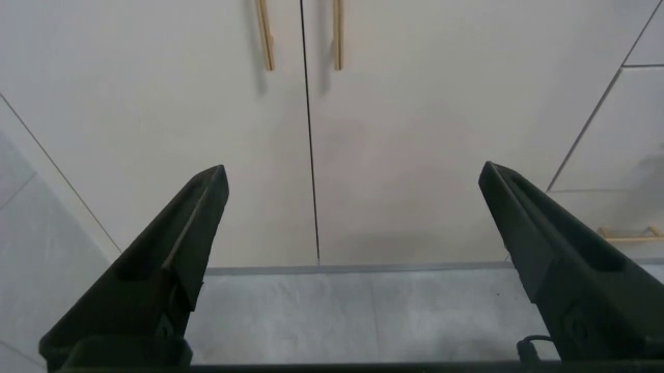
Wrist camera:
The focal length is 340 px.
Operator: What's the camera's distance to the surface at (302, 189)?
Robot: 521 mm, roughly.
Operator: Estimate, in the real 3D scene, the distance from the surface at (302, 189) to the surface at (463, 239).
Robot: roughly 320 mm
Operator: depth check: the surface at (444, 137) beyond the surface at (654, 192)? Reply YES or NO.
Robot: NO
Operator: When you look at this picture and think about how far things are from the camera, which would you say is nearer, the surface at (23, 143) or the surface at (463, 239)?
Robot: I'd say the surface at (23, 143).
